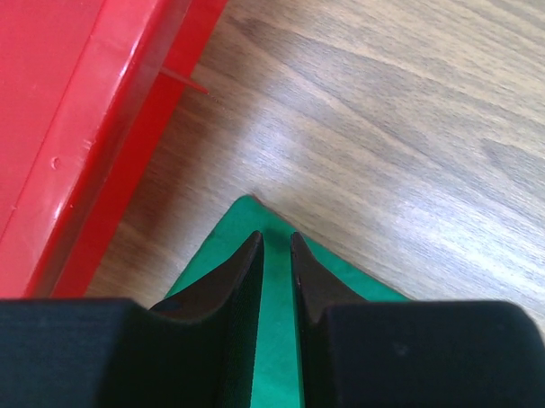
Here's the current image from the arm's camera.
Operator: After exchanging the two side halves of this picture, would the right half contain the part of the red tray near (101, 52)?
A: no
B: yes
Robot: B
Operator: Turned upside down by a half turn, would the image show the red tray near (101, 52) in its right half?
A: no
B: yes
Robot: B
